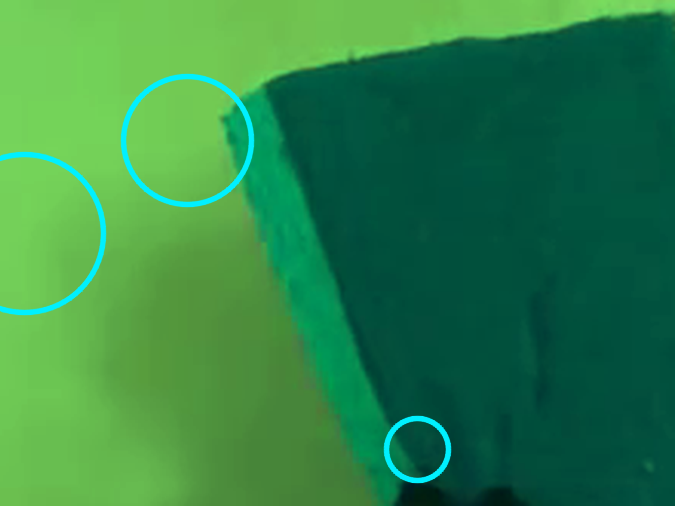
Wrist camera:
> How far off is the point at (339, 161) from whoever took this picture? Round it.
Approx. 4 inches
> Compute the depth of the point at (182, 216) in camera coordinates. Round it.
Approx. 6 inches
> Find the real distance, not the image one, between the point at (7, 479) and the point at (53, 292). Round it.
Approx. 1 inch
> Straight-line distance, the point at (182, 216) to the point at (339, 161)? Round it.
Approx. 2 inches
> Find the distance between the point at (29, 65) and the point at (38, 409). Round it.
Approx. 2 inches
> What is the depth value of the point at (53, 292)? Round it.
Approx. 6 inches
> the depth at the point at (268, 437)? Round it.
Approx. 6 inches
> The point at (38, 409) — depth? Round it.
Approx. 6 inches
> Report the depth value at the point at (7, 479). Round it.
Approx. 6 inches
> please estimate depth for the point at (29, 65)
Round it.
Approx. 6 inches
